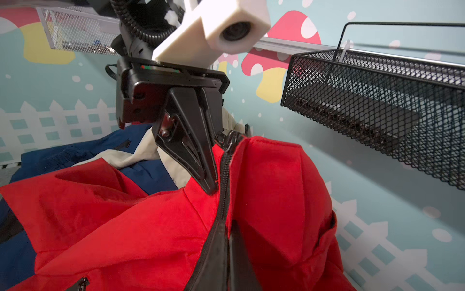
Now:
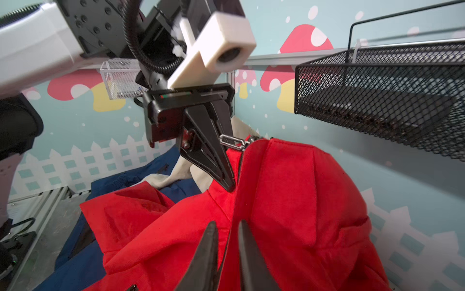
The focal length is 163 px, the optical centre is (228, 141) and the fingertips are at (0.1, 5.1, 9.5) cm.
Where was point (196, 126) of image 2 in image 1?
[181, 112]
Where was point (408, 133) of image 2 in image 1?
[387, 142]
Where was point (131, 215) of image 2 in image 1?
[79, 205]
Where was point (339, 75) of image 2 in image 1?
[325, 73]
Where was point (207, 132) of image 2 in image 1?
[193, 121]
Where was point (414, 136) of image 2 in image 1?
[392, 146]
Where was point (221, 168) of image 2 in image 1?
[203, 167]
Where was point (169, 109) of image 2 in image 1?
[150, 84]
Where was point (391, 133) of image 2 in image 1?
[372, 140]
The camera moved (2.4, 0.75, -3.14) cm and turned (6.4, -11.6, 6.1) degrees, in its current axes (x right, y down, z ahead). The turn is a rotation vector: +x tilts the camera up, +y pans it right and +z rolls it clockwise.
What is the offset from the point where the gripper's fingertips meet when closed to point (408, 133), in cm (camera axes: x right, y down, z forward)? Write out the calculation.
Match in image 1: (387, 142)
Lens distortion: small
With the camera's turn undone = (387, 142) rotated by (-6.4, 11.6, -6.1) degrees = (469, 139)
Shift in x = 469 - 408 = 61 px
Pixels from centre = 469 - 228 = 241 px
Depth = (focal length × move right - pixels from centre × move ahead) / shift = (163 × 2.4 - 241 × (-3.14)) / 61 = (391.2 - (-756.74)) / 61 = 1147.94 / 61 = 18.8 cm
Right of the camera = (x - centre x) × depth / focal length = (408 - 228) × 18.8 / 163 = 20.8 cm
Down from the camera = (y - centre y) × depth / focal length = (133 - 141) × 18.8 / 163 = -0.9 cm
From the fingertips = (right, down, depth) - fingertips = (20.8, -0.9, 18.8) - (0.1, 5.1, 9.5) = (20.7, -6.0, 9.3) cm
Between the fingers? no
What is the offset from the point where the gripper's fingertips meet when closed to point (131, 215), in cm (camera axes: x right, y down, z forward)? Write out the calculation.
Match in image 1: (79, 205)
Lens distortion: small
With the camera's turn undone = (79, 205) rotated by (-6.4, 11.6, -6.1) degrees = (132, 229)
Shift in y = 229 - 215 = 14 px
Pixels from centre = 229 - 141 = 88 px
Depth = (focal length × move down - pixels from centre × move ahead) / shift = (163 × 0.75 - 88 × (-3.14)) / 14 = (122.25 - (-276.32)) / 14 = 398.57 / 14 = 28.5 cm
Right of the camera ≈ -17.0 cm
Down from the camera ≈ 12.2 cm
From the fingertips = (right, down, depth) - fingertips = (-17.0, 12.2, 28.5) - (0.1, 5.1, 9.5) = (-17.1, 7.1, 19.0) cm
Between the fingers? no
